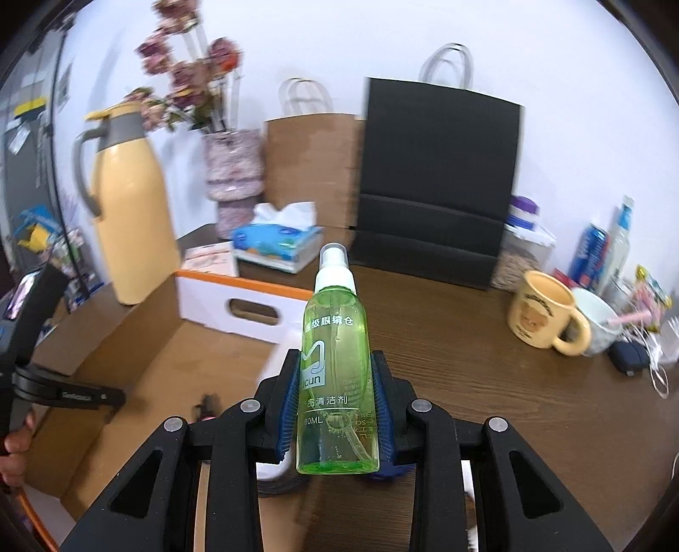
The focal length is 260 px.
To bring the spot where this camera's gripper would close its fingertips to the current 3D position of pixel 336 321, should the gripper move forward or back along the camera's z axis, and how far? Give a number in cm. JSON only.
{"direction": "back", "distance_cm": 1.8}

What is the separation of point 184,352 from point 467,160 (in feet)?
1.52

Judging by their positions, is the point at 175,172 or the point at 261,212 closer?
the point at 261,212

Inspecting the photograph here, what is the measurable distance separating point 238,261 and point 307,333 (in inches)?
14.89

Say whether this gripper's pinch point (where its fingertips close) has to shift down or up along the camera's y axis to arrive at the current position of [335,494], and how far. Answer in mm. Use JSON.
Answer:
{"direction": "down", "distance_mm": 119}

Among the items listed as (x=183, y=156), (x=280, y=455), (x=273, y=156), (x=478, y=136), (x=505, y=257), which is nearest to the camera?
(x=280, y=455)

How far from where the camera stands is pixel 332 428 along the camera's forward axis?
0.08 meters

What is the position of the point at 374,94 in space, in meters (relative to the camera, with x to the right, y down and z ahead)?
(0.061, -0.296, 0.316)

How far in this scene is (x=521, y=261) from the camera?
0.37 m

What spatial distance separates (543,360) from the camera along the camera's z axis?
0.26 m

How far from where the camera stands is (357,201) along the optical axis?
1.338 ft

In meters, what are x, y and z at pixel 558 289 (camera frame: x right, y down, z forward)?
(0.345, 0.002, 0.294)

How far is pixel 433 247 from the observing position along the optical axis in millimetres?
402

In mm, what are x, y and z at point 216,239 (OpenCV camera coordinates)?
(-266, -110, 537)

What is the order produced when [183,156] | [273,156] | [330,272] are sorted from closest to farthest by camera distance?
[330,272] → [273,156] → [183,156]

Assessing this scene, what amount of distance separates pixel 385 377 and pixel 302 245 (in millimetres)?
352

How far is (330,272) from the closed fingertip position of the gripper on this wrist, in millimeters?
47

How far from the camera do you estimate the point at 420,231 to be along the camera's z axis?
39.7cm

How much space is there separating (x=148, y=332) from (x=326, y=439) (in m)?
0.26

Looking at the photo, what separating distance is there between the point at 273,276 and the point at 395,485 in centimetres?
34.6

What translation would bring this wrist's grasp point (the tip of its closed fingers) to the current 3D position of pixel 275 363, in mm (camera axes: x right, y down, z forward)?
(-52, 27, 83)

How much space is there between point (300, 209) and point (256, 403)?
1.448ft

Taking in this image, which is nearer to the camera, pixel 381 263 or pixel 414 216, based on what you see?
pixel 414 216

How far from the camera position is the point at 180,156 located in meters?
0.59

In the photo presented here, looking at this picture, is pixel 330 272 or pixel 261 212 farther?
pixel 261 212

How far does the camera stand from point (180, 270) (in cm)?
27.7

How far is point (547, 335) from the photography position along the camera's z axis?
0.27 metres
